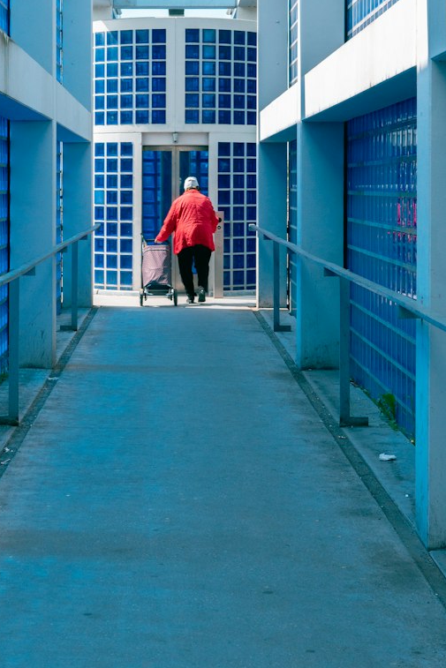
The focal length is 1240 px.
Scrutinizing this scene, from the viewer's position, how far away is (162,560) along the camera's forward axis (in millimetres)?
5457

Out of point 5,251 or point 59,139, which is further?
point 59,139

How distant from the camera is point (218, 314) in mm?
15188

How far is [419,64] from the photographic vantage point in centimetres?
574

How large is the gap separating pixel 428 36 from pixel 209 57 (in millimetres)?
13394

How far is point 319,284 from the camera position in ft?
35.4

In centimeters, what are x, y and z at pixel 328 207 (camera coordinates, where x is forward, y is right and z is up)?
(1067, 91, 109)

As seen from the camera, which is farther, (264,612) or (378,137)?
(378,137)

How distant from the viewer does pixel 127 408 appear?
8901 mm

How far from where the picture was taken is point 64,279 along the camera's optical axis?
51.2 ft

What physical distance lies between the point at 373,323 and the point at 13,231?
10.6 feet

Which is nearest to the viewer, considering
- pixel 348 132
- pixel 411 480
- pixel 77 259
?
pixel 411 480

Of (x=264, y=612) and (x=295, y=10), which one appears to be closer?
(x=264, y=612)

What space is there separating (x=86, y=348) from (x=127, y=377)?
1.89 metres

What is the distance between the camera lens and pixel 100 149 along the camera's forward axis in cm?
1913

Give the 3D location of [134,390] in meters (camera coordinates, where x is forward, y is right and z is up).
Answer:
(9.61, -0.68, -0.43)

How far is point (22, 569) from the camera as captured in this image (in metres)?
5.32

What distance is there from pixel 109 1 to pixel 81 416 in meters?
13.4

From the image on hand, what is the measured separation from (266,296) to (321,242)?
5.43 meters

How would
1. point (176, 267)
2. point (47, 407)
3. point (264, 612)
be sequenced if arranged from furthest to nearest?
point (176, 267), point (47, 407), point (264, 612)

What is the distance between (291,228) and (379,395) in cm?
663

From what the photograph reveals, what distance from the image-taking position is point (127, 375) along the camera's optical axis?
10.3 meters

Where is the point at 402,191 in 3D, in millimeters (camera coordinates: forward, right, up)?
(8366, 1209, 960)
